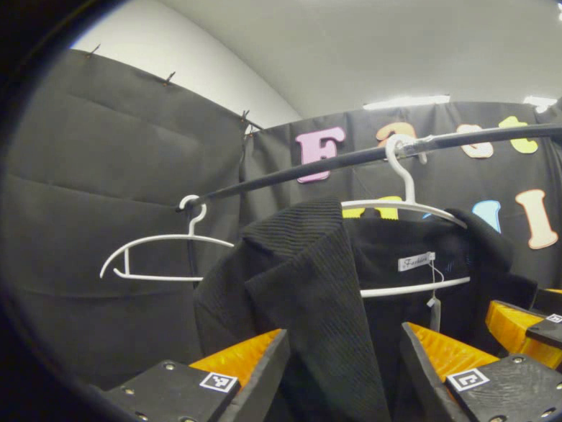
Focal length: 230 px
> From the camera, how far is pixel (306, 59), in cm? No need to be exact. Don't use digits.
one hundred ninety-three centimetres
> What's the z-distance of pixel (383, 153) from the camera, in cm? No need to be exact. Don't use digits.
twenty-five centimetres
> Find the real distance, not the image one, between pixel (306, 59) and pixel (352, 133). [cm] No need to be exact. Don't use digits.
one hundred fifty-seven centimetres
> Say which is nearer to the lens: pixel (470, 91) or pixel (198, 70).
pixel (198, 70)
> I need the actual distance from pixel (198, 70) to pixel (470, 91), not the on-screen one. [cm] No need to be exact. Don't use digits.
two hundred ninety-one centimetres
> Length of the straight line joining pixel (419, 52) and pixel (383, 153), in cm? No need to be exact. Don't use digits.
two hundred forty-two centimetres
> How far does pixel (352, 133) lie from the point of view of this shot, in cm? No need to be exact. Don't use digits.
one hundred eleven centimetres
